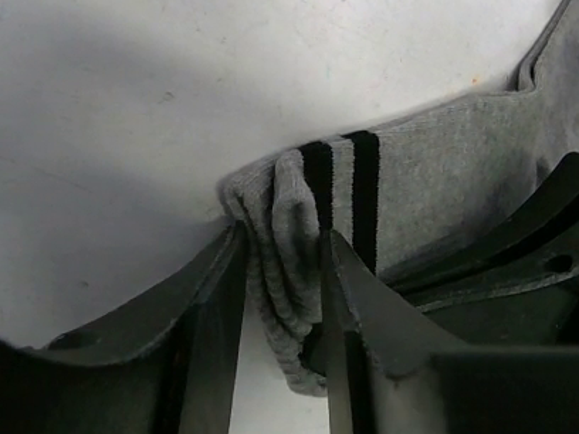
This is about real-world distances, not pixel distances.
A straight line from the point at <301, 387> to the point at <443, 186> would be 3 inches long.
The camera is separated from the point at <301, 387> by 7 inches.
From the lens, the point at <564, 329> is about 7 inches away.
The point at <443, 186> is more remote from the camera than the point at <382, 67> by 1 inch.
